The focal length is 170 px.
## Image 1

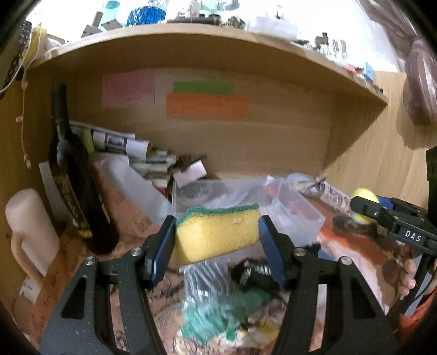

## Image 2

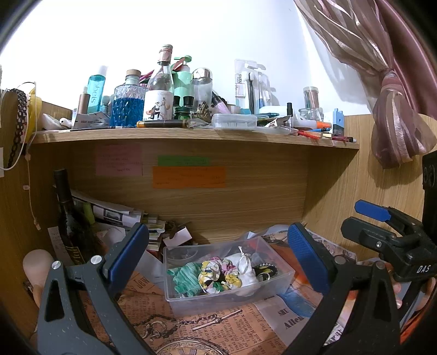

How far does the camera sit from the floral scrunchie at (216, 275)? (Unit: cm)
Around 25.9 cm.
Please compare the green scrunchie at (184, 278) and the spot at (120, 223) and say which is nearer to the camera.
It's the green scrunchie at (184, 278).
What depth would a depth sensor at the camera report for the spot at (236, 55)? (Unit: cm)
Roughly 44.2 cm from the viewpoint.
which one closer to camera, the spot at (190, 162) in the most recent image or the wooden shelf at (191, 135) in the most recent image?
The wooden shelf at (191, 135) in the most recent image is nearer the lens.
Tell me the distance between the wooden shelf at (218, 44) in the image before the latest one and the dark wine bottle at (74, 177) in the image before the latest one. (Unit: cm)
Just about 28.0 cm.
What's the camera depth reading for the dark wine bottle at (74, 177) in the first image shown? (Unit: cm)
17.7 cm or so.
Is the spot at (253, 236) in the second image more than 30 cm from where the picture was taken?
Yes.
